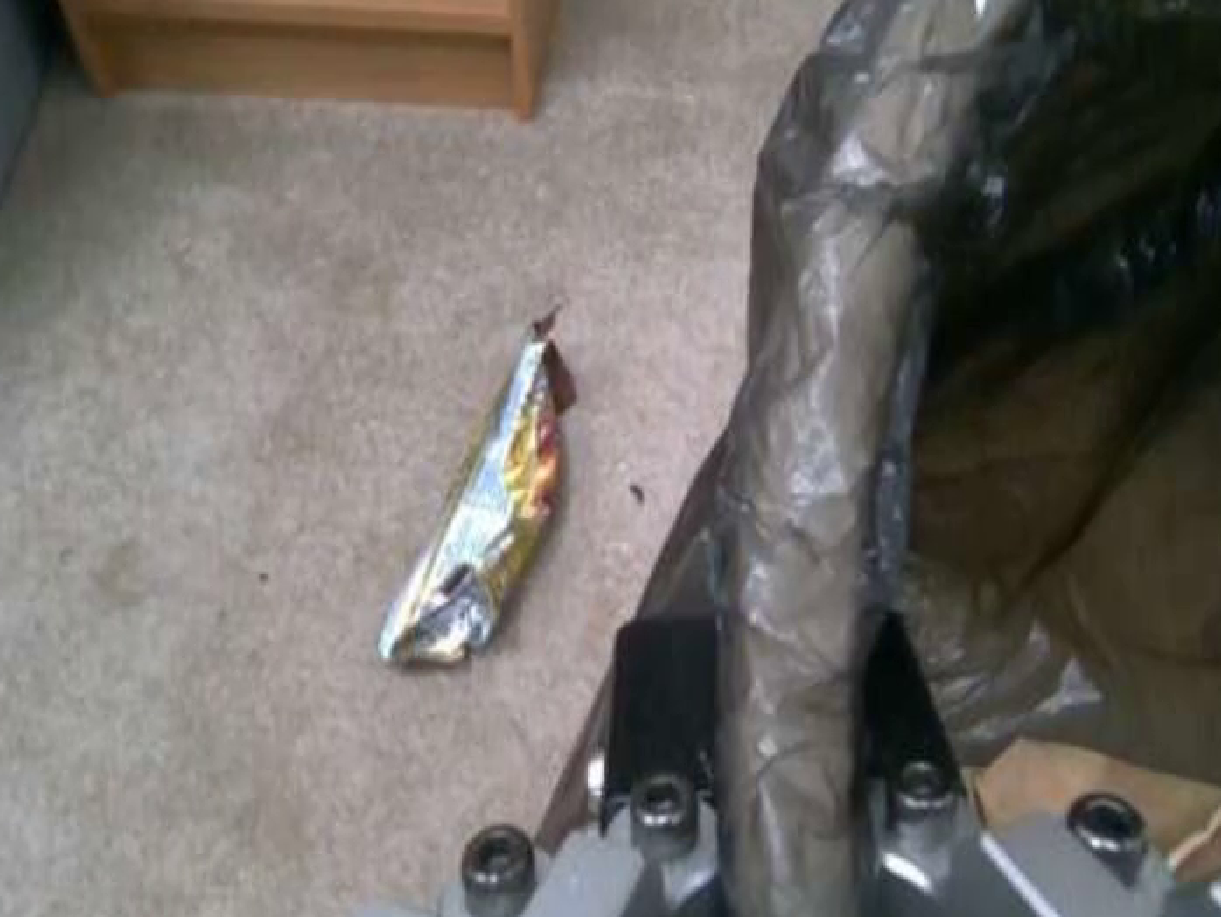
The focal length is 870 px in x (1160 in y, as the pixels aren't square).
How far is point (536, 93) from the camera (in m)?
0.77
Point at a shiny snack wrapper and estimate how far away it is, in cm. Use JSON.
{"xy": [446, 609], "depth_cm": 46.6}
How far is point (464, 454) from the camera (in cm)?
55.1
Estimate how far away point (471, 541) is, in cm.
48.1
